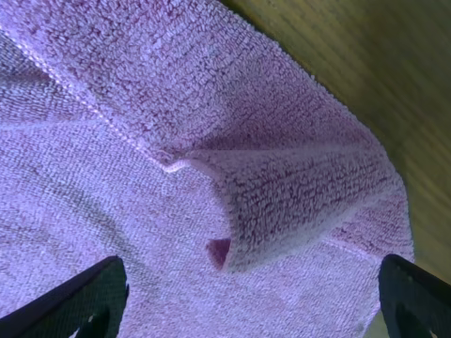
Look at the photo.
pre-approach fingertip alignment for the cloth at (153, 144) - left: 4.5cm, up: 2.1cm
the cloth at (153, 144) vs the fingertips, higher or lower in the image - higher
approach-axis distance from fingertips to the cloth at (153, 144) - 6.4cm
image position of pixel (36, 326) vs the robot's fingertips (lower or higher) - lower
